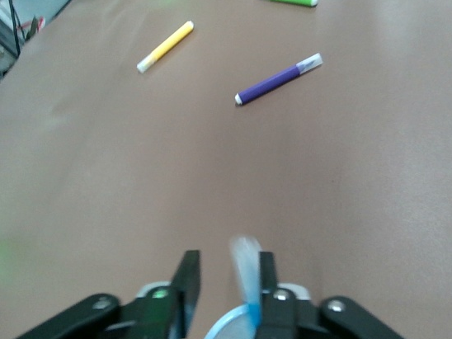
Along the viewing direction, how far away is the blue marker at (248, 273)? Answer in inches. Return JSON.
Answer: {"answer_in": 8.6}
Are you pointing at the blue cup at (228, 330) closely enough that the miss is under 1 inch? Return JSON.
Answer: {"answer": false}
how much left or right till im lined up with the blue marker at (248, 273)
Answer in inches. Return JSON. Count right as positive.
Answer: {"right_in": 0.4}
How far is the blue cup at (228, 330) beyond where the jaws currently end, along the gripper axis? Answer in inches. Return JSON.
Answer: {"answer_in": 1.7}
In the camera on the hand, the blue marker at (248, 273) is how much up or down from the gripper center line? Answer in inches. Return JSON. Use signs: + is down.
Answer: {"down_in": 1.1}
